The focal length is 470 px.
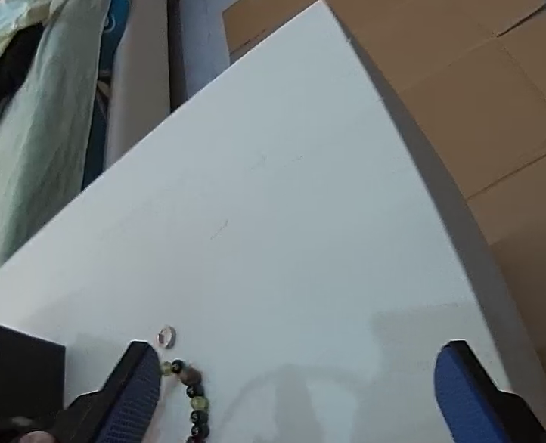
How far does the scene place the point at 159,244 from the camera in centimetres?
28.7

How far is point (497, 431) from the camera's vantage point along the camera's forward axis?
0.244 ft

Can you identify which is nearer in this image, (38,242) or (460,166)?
(38,242)

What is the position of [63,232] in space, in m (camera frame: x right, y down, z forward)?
(-0.184, 0.009, 0.382)

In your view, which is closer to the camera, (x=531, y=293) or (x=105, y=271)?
(x=105, y=271)

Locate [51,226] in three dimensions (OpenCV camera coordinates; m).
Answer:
(-0.209, 0.004, 0.405)

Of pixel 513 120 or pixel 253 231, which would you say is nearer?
pixel 253 231

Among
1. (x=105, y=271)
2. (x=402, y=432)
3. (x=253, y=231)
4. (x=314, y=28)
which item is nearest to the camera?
(x=402, y=432)

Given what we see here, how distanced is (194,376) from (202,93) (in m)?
0.199

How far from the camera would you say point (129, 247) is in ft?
1.012

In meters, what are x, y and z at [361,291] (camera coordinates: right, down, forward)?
(0.036, 0.029, 0.188)

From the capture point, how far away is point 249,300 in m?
0.224

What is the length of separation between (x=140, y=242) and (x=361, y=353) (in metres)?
0.181

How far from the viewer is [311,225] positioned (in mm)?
218

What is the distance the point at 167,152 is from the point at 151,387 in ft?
0.789

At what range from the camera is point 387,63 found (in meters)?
0.837

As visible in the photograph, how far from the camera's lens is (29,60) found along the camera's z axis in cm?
78.7

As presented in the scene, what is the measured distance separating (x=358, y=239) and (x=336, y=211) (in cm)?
2.0

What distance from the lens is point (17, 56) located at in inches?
30.29

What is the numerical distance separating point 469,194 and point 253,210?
485mm

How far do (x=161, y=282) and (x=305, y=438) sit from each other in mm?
136

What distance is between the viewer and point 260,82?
0.945 ft

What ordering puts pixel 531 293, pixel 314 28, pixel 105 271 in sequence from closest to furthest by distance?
1. pixel 314 28
2. pixel 105 271
3. pixel 531 293
